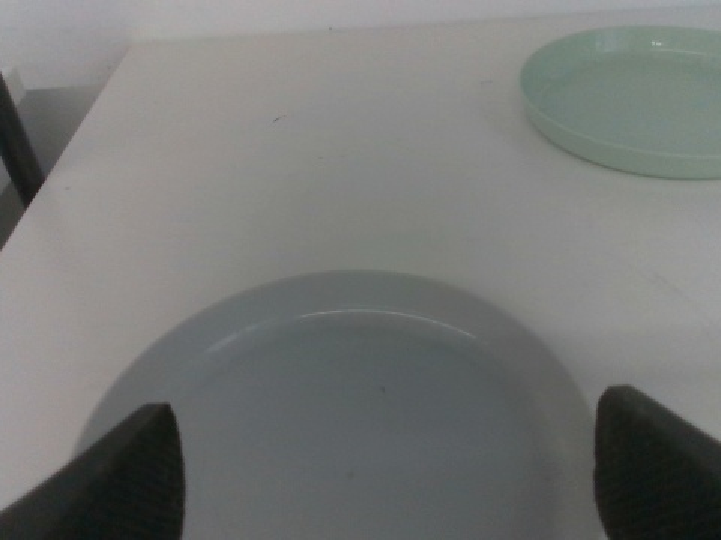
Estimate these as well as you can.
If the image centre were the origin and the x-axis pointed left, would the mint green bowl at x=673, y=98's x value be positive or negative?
negative

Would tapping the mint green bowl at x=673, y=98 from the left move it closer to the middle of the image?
no

